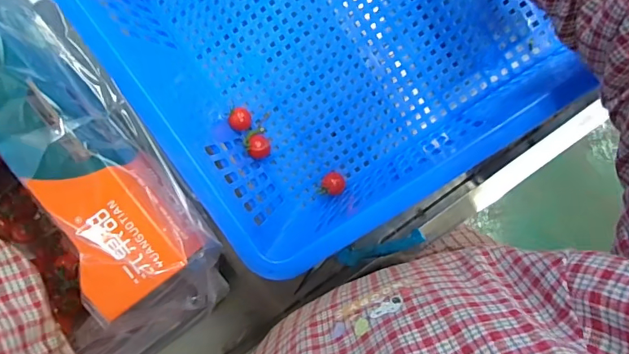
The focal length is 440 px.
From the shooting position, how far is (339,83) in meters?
0.510

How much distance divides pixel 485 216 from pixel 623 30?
3.681 feet

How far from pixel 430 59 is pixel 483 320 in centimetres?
35.5

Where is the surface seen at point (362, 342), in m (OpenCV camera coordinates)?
(0.027, 0.090, 0.236)

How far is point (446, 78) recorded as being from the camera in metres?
0.493

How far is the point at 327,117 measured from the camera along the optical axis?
0.515 meters

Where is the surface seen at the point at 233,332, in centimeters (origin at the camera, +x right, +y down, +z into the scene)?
(-10.3, 20.0, 56.5)

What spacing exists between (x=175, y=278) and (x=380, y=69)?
316 mm

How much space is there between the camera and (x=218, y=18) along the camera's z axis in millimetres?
512

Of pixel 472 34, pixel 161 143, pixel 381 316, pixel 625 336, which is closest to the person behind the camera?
pixel 625 336

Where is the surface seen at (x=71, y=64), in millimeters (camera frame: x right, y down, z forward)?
(-206, -96, 384)

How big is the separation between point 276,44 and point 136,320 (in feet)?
1.066

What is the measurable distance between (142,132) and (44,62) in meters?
0.087

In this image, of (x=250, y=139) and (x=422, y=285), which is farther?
(x=250, y=139)

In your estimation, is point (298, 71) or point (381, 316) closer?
point (381, 316)

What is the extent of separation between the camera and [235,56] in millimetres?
516

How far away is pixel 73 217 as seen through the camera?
1.147 ft

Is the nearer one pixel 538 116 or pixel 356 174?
pixel 538 116

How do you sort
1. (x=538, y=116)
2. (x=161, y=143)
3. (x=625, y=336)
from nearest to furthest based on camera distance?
(x=625, y=336) < (x=538, y=116) < (x=161, y=143)

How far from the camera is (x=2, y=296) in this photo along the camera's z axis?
0.310m

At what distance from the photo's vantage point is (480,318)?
206 millimetres

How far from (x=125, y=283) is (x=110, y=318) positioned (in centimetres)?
3.3

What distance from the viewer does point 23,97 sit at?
1.079 ft
